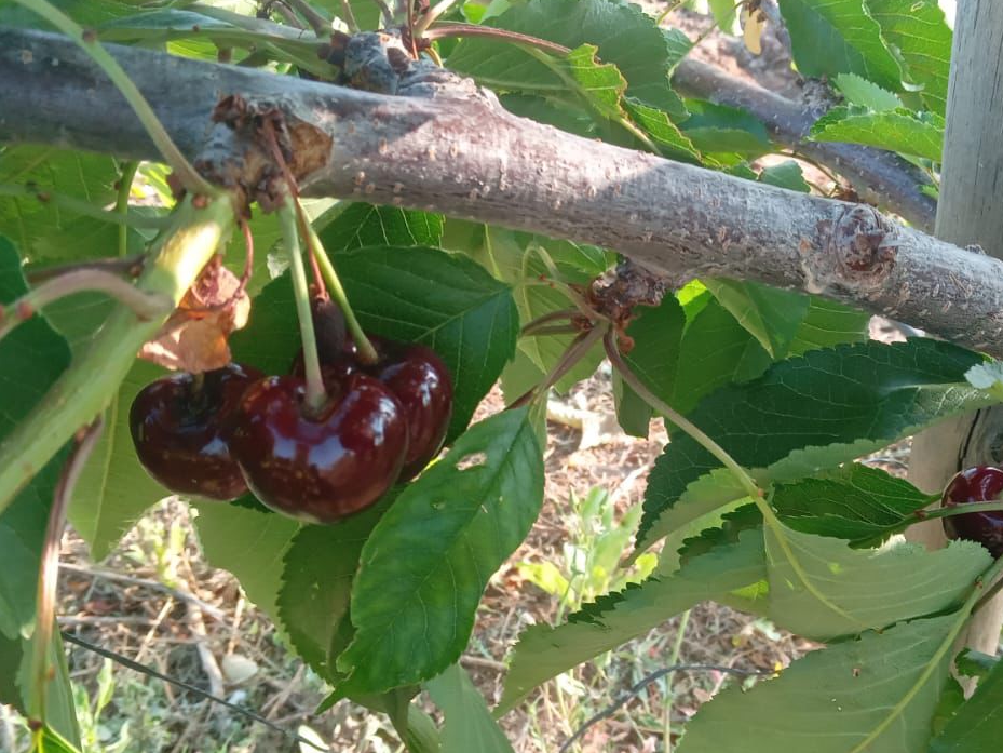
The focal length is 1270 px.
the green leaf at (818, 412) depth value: 244 mm
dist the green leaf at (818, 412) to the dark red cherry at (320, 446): 100 mm
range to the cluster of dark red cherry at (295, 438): 188 mm
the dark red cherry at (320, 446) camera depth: 188 mm
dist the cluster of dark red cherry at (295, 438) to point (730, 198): 82 mm
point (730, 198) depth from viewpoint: 213 mm
